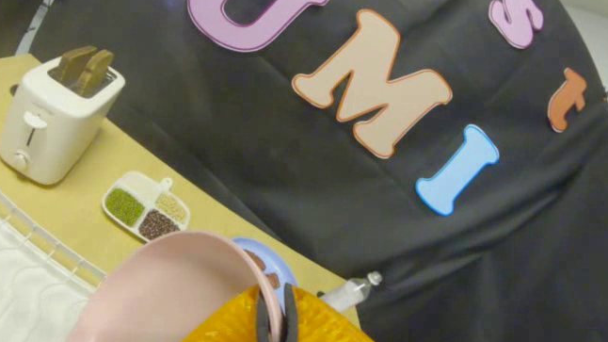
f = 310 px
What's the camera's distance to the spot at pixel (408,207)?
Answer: From the viewpoint of this photo, the spot at pixel (408,207) is 0.843 m away.
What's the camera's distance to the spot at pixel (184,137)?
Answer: From the viewpoint of this photo, the spot at pixel (184,137) is 0.755 m away.
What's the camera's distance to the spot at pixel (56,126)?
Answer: From the viewpoint of this photo, the spot at pixel (56,126) is 0.307 m away.
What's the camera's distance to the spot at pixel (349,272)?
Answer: From the viewpoint of this photo, the spot at pixel (349,272) is 0.897 m away.
